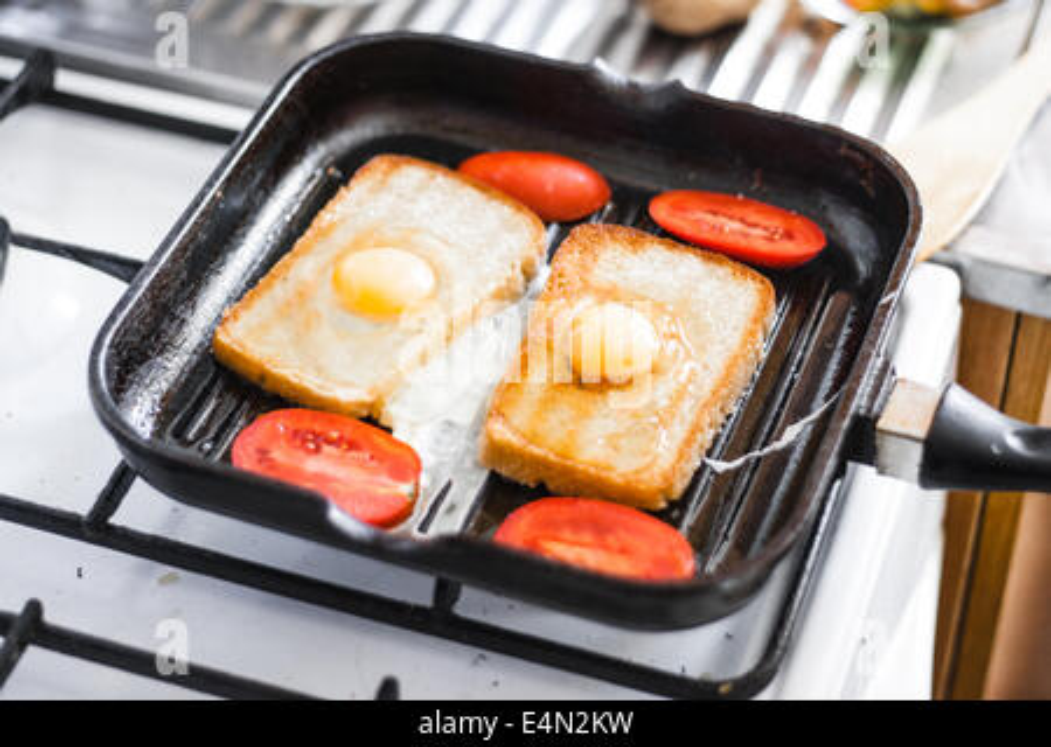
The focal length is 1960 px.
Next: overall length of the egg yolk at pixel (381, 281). 3.6cm
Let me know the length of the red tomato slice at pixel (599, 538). 6.2cm
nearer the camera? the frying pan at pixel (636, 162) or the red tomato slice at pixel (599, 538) the red tomato slice
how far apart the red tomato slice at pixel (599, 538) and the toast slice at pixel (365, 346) 12.1cm
